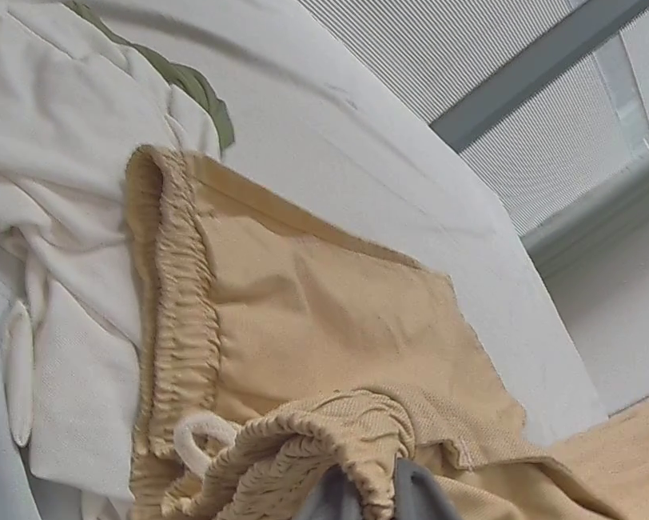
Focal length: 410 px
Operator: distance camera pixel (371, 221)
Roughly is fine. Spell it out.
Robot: Fifty centimetres
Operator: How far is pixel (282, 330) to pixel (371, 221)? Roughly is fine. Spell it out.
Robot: Thirty-one centimetres
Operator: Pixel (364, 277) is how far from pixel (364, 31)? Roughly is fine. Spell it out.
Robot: One hundred seven centimetres
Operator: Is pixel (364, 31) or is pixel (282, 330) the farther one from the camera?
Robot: Pixel (364, 31)
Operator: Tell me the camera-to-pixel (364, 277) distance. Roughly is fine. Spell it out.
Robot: Thirty-eight centimetres
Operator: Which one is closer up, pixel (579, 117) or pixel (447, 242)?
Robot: Pixel (447, 242)
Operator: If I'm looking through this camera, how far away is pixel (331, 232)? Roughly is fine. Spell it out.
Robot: Thirty-seven centimetres
